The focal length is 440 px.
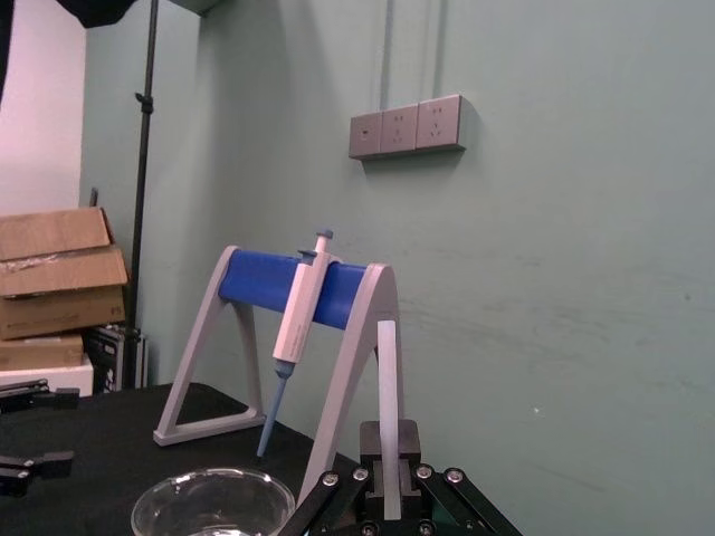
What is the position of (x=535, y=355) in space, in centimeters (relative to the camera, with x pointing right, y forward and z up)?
(27.5, 69.4, -12.8)

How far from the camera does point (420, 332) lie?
84.4 centimetres

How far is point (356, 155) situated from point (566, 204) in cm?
43.6

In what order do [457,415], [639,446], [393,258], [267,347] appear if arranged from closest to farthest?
1. [639,446]
2. [457,415]
3. [393,258]
4. [267,347]

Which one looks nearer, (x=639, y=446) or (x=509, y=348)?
(x=639, y=446)

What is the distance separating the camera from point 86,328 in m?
1.718

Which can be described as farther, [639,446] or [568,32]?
[568,32]

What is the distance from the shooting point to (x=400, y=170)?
882 millimetres

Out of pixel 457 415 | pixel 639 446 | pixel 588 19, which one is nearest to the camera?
pixel 639 446

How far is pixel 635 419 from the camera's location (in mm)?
599

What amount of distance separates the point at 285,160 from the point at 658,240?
84.7 centimetres

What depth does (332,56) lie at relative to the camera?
101.8cm

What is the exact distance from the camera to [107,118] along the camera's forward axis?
2077mm

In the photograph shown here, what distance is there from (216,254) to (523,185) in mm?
975

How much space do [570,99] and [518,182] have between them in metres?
0.140

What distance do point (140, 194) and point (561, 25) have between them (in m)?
0.968

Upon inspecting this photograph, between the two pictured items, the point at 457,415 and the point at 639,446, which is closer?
the point at 639,446

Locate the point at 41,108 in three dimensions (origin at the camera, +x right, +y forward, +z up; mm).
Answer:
(-1630, 2219, 848)

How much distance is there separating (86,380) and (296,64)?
1282 mm

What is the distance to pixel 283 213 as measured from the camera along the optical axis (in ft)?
3.737

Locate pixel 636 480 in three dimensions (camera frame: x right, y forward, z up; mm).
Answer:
(375, 596, -282)

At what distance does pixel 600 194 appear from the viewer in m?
0.634

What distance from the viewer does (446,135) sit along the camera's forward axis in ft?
2.536
